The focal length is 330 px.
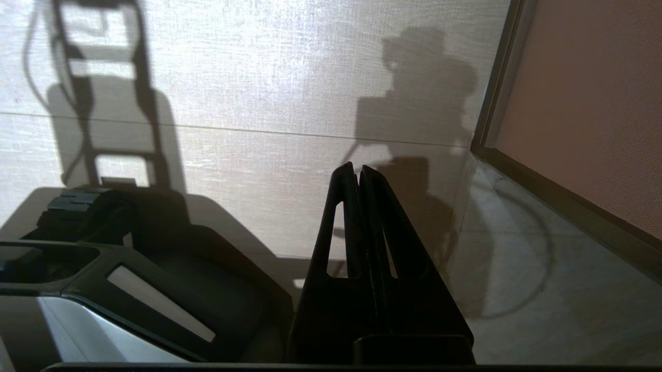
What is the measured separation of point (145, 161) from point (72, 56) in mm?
154

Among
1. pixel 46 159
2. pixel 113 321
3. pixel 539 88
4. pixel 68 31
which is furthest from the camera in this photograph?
pixel 46 159

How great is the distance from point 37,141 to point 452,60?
1.886ft

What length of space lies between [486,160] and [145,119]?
1.488ft

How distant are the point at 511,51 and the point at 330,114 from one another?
0.738ft

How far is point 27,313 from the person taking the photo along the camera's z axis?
26.2 cm

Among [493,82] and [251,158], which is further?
[251,158]

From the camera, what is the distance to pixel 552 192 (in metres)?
0.302

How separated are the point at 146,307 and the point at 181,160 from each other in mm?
234

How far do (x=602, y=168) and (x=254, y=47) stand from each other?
1.251ft

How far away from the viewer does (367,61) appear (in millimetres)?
422

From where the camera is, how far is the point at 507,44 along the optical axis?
0.388 m

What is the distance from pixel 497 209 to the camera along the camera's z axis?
0.496 m

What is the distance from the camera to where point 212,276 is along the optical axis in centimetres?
48.2

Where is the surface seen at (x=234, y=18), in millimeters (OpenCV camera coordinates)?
(-120, -202, 406)

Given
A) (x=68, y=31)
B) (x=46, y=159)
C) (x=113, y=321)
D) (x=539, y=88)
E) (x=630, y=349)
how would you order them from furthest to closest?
(x=630, y=349) > (x=46, y=159) > (x=68, y=31) > (x=539, y=88) > (x=113, y=321)

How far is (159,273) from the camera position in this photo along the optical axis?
33.8cm

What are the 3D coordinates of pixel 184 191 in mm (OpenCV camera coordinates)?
(-218, 9, 493)

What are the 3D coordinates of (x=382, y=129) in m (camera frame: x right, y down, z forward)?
(0.068, -0.075, 0.453)

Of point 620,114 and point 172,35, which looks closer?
point 620,114

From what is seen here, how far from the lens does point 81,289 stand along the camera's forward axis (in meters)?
0.267

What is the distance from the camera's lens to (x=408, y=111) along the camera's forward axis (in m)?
0.444
